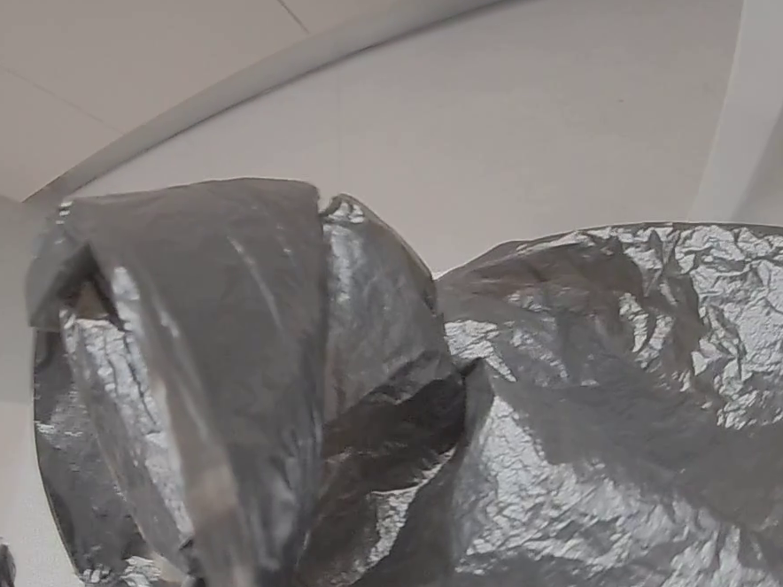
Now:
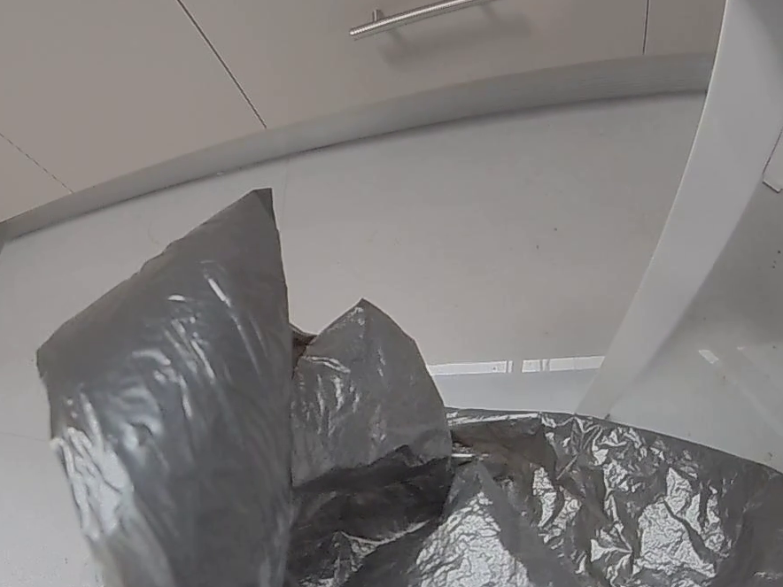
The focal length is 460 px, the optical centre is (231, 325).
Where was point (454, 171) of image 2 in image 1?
[509, 53]
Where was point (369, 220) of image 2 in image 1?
[429, 114]
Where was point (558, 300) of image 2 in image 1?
[632, 174]
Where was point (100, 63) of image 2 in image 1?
out of view
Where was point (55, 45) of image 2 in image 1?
out of view
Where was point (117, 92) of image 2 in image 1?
[153, 24]
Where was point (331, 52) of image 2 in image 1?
out of view
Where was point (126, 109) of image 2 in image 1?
[164, 40]
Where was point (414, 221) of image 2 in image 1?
[476, 109]
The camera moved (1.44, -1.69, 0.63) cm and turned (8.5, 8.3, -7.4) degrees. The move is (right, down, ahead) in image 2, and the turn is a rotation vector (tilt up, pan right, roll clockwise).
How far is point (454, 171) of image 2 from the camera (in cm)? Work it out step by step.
Same point in image 1: (509, 53)
Lens distortion: too large to triangulate
Estimated depth: about 52.6 cm
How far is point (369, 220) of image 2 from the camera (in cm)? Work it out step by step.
Same point in image 1: (429, 114)
Lens distortion: too large to triangulate
Estimated depth: about 56.2 cm
